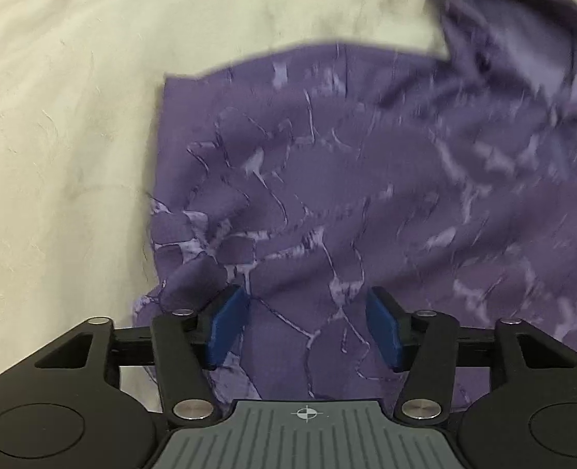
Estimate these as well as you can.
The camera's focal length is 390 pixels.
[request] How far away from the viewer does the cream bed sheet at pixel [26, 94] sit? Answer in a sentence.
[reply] The image puts the cream bed sheet at pixel [26, 94] at a depth of 7.4 in.
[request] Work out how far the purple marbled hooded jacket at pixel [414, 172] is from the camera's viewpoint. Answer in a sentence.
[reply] The purple marbled hooded jacket at pixel [414, 172] appears at a camera distance of 7.2 in.
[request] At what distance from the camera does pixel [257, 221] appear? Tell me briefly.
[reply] The distance between the lens and pixel [257, 221] is 6.4 in.
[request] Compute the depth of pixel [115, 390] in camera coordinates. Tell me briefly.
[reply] The image puts pixel [115, 390] at a depth of 2.6 in.
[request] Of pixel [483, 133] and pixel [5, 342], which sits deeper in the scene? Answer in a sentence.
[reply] Of pixel [483, 133] and pixel [5, 342], the more distant from the viewpoint is pixel [483, 133].
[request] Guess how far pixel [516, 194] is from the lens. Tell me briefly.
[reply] The z-distance from the camera to pixel [516, 194] is 7.4 in.
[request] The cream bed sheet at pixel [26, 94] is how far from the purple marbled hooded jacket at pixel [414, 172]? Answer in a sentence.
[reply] As the crow flies, the purple marbled hooded jacket at pixel [414, 172] to the cream bed sheet at pixel [26, 94] is 9.3 in.
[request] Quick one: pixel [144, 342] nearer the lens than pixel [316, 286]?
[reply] yes
